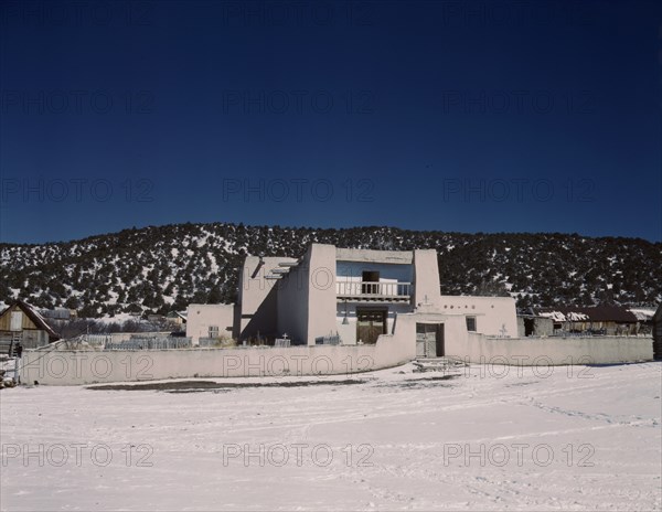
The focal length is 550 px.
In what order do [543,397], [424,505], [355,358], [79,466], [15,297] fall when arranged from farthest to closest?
[15,297], [355,358], [543,397], [79,466], [424,505]

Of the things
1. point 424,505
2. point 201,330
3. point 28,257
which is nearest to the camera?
point 424,505

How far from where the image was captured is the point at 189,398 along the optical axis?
19.2m

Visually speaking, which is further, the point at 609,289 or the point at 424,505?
the point at 609,289

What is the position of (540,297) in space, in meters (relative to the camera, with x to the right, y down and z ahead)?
(24.88, 4.92, 65.50)

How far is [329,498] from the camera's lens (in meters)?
8.80

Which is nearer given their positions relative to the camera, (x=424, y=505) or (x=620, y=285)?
(x=424, y=505)

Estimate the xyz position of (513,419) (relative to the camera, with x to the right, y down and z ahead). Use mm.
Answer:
(4789, 4297, 14438)

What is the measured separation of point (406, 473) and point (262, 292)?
33075mm

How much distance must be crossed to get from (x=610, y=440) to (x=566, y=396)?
18.3 ft

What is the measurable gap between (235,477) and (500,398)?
34.1ft

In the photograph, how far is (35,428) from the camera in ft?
48.5

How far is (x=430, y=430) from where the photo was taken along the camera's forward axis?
13.6m

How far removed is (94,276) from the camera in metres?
71.4

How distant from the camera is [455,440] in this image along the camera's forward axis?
495 inches

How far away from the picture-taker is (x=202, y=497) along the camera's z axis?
8977 mm

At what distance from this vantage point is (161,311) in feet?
215

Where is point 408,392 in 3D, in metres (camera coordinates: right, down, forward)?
(2.78, 4.86, 19.64)

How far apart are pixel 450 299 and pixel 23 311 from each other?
3054cm

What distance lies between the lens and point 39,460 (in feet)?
38.1

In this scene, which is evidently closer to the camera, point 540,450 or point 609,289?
point 540,450

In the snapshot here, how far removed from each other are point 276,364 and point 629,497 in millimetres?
17777

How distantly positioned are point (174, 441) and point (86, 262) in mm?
68399
